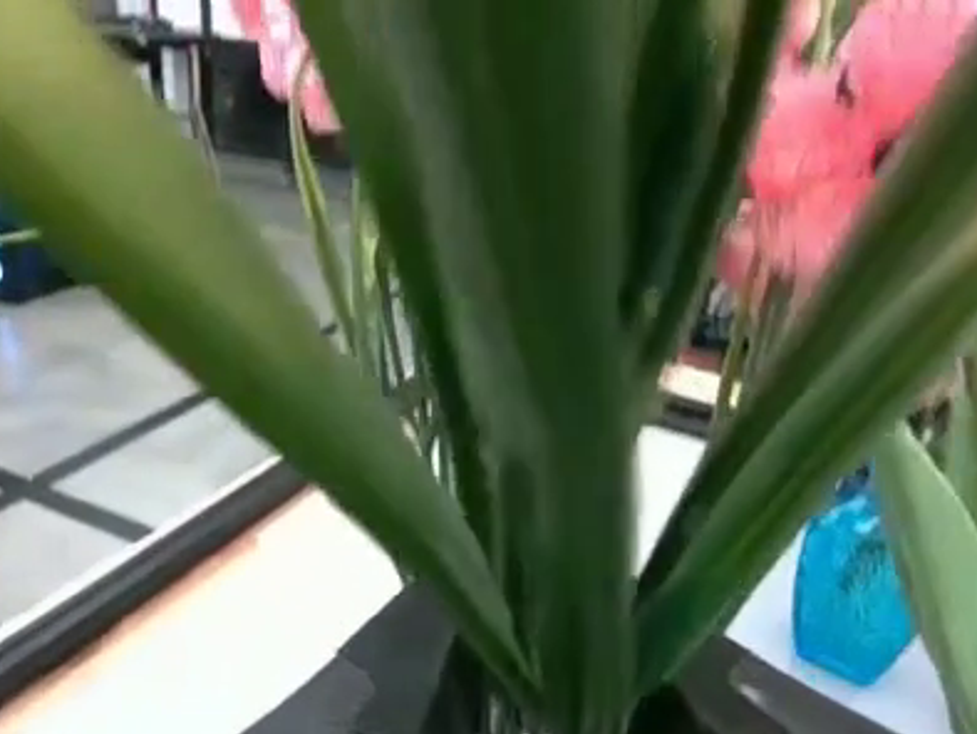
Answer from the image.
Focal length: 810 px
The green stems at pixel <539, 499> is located 4 centimetres from the end effector's fingertips.
